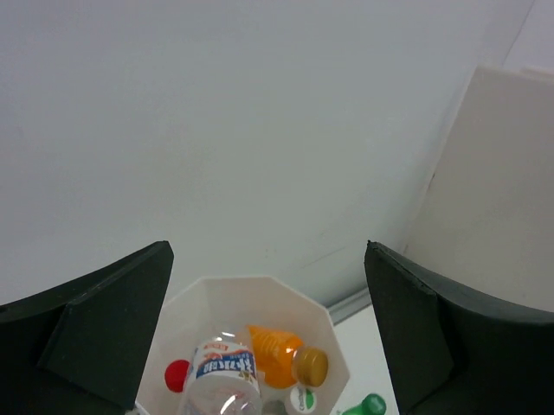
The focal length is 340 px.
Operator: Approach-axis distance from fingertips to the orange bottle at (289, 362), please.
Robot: About 1.2 in, forward only.
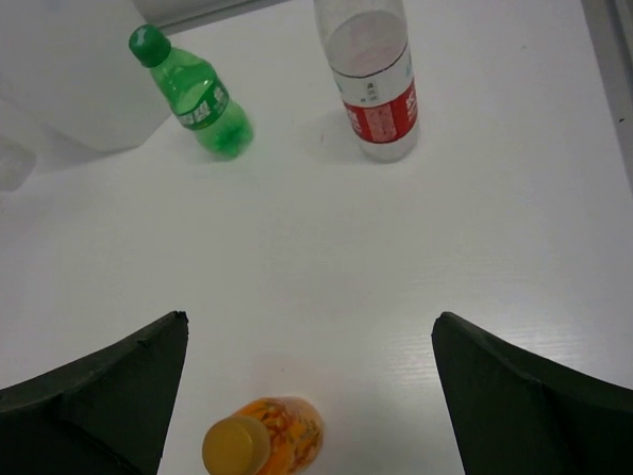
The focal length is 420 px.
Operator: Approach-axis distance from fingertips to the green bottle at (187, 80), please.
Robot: About 11.6 in, forward only.
